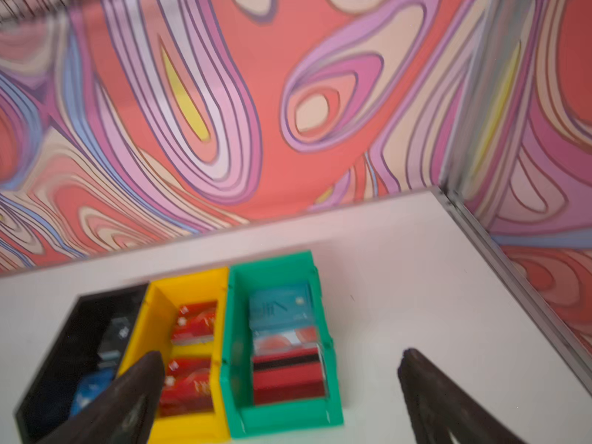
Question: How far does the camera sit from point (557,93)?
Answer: 303 mm

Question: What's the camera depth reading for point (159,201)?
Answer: 506 mm

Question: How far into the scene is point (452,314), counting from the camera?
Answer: 345 mm

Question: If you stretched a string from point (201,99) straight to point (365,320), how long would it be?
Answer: 405 mm

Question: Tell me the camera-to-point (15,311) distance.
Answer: 469 mm

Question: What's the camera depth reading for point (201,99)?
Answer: 396 mm

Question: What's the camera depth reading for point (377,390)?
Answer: 299 mm

